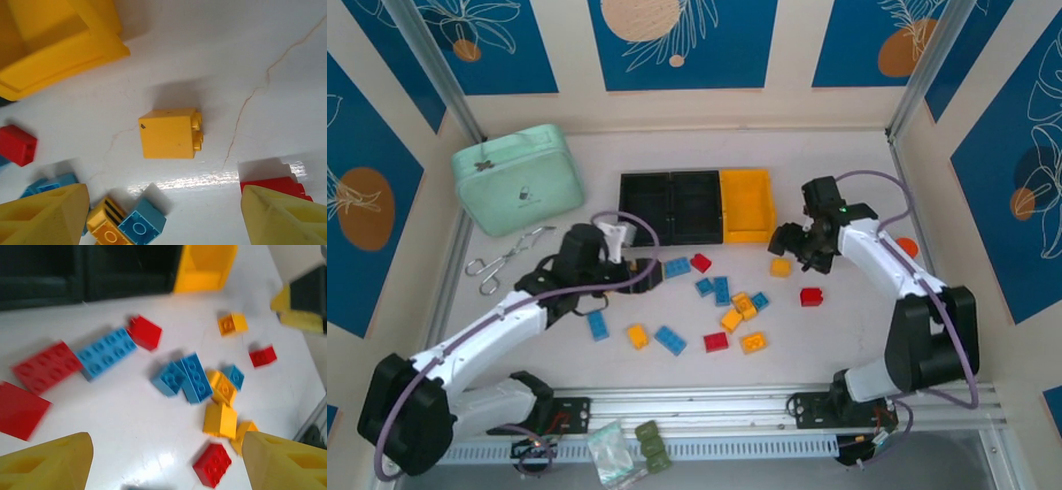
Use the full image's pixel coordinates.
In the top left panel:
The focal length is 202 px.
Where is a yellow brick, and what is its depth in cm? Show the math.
Location: (168, 134)
Endpoints: (139, 134), (203, 133)
Apparent size = √((203 − 139)² + (134 − 133)²) = 64 px
Physical size ≈ 4.9 cm
Depth = focal length × physical size / apparent size = 202 × 4.9 / 64 = 15.5 cm
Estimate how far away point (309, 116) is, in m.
0.142
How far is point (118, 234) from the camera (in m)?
0.195
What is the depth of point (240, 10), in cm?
13.7
